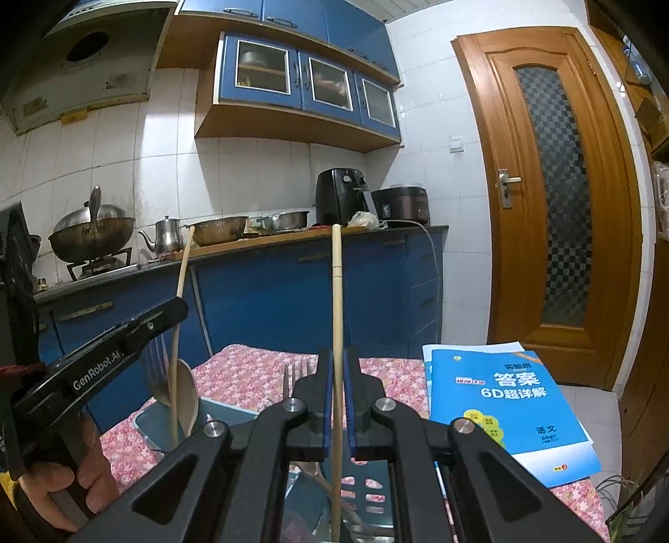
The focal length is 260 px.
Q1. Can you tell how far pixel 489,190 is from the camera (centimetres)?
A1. It's 103.3 cm away.

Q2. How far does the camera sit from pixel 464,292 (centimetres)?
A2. Maybe 130.5 cm.

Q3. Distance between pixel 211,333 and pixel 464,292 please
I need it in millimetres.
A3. Looks like 1264 mm.

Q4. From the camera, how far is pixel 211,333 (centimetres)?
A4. Somewhere near 56.8 cm.

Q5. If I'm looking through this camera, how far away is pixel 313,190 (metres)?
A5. About 1.323 m from the camera.

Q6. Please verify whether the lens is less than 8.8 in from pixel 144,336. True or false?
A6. True.

